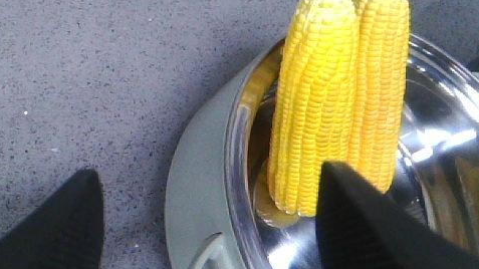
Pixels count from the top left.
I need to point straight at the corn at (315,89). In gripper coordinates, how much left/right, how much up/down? Right by 6.3 cm, down by 4.2 cm
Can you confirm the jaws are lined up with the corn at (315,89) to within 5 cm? No
